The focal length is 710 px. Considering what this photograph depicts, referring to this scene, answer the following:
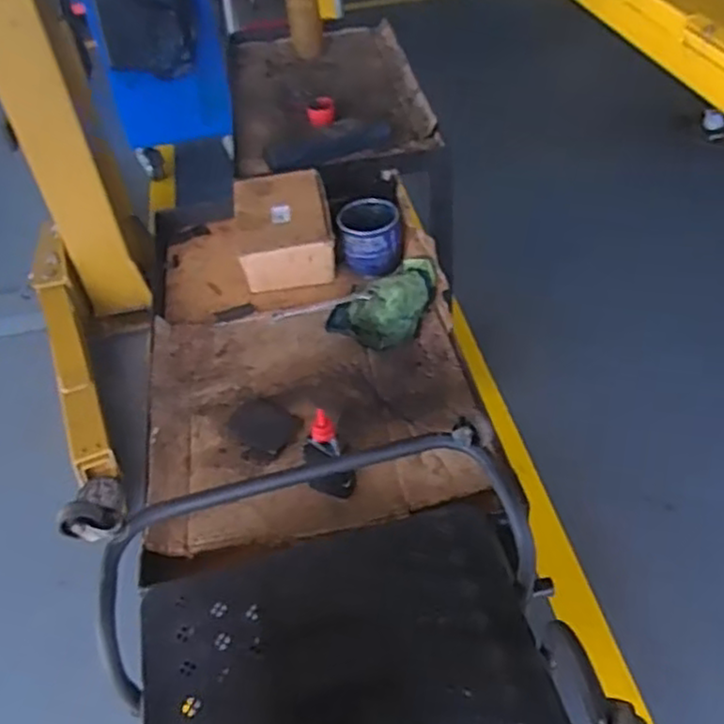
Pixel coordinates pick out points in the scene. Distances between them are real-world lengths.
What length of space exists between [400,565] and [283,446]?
0.967ft

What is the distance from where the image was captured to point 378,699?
0.64 meters

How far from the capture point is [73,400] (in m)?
2.00

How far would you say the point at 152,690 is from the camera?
665 mm

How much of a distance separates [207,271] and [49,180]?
1.27 metres

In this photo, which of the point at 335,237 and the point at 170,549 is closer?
the point at 170,549

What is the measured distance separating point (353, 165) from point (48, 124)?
120.1 centimetres

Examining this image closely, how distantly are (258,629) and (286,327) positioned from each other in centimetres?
55.9

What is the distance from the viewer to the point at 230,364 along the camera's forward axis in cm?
109.6

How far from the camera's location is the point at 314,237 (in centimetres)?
117.8

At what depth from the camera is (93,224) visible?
241.7cm

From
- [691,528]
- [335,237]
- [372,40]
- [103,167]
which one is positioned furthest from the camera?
[691,528]

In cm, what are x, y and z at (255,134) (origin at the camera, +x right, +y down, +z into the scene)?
(-24.8, -53.1, 166.6)

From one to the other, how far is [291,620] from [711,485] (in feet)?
7.51

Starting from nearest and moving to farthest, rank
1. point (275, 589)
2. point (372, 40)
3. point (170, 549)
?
point (275, 589) < point (170, 549) < point (372, 40)

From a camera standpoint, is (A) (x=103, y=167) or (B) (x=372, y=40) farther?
(A) (x=103, y=167)

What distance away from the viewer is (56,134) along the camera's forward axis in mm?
2208

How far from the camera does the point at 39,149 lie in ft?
7.25

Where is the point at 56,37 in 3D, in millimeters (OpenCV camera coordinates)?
(-928, -989, 2183)

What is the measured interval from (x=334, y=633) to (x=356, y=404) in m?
0.36

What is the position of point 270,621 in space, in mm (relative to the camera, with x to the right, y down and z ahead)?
(-89, 254, 698)

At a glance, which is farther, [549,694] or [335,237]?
[335,237]

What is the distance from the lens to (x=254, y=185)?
1.32 meters
